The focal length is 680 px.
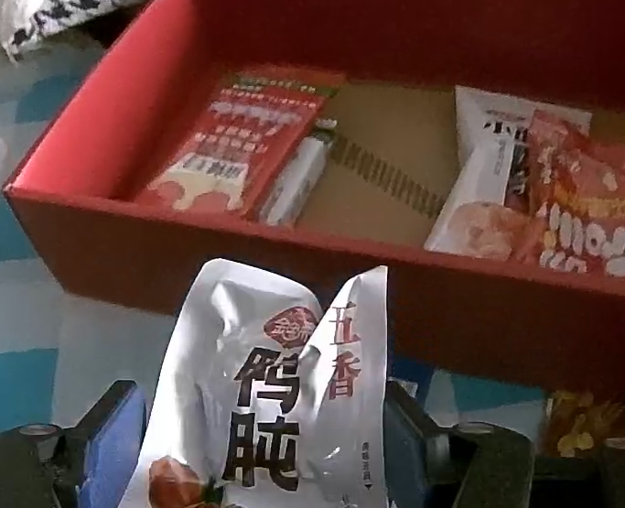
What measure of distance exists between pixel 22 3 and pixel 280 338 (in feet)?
0.989

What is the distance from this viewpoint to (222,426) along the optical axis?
0.136 m

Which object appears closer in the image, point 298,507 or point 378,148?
point 298,507

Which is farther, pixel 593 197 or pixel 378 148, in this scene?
pixel 378 148

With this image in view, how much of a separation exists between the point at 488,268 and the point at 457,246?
58 millimetres

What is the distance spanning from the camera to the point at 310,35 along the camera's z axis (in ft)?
1.222

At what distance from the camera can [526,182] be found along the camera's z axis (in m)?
0.291

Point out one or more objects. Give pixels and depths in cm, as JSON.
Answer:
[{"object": "silver packet", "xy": [272, 428], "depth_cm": 13.4}, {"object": "red box", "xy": [446, 317], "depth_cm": 23.7}]

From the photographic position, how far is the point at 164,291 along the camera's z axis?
0.927 ft

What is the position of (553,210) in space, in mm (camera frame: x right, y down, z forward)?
(99, -18, 268)

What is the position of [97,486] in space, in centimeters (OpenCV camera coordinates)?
(-3.2, 3.6, 9.5)

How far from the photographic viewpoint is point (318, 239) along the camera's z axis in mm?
228

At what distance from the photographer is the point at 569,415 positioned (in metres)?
0.247

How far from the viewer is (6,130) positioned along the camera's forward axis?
39.1cm

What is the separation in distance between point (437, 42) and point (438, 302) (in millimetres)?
179

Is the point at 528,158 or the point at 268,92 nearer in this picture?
the point at 528,158

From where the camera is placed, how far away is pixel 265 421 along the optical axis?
0.135m

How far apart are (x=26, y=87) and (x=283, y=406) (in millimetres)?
369
